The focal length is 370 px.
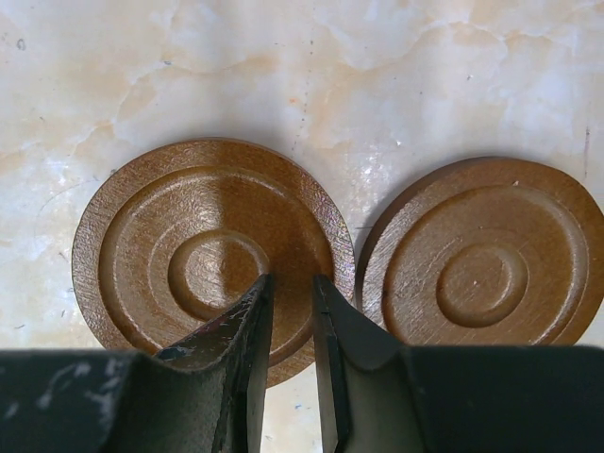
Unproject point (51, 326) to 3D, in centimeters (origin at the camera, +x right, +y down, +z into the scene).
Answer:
(-10.8, 4.1, 15.7)

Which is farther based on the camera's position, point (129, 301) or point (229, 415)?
point (129, 301)

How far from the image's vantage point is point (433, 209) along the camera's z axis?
14.5 cm

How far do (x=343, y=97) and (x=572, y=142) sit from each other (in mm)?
97

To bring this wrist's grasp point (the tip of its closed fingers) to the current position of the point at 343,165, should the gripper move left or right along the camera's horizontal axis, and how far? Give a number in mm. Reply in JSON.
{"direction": "right", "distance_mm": 20}

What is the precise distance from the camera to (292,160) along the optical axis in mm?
139

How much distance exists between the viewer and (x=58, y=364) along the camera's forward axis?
0.108ft

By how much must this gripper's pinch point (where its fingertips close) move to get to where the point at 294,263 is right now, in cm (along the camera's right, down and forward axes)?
(0.1, -0.6, 0.1)

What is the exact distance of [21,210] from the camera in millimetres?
143

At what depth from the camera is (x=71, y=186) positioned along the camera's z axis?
0.14 m

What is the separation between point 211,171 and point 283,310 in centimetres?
6.4

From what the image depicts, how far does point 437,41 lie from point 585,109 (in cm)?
6.8

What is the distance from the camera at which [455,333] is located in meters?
0.16

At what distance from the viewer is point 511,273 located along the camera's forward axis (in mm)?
160

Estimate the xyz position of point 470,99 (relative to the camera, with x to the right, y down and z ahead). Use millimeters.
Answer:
(66, -51, 143)

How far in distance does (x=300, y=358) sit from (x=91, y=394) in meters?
0.14

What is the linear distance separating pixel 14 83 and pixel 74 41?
2.7 cm

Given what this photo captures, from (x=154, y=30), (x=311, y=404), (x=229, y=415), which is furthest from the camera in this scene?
(x=311, y=404)

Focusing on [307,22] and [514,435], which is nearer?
[514,435]

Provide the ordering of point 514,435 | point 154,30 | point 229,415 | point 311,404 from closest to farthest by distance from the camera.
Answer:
point 514,435 < point 229,415 < point 154,30 < point 311,404

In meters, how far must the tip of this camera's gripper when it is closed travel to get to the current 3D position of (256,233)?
0.02

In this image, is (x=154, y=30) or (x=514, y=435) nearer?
(x=514, y=435)

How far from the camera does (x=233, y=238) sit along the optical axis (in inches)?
5.81

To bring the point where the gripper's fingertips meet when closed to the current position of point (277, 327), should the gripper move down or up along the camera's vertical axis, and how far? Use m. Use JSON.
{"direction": "down", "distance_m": 0.021}

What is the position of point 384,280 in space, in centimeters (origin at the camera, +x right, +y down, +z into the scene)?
(3.4, 2.1, 15.2)

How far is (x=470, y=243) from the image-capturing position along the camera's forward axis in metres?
0.15
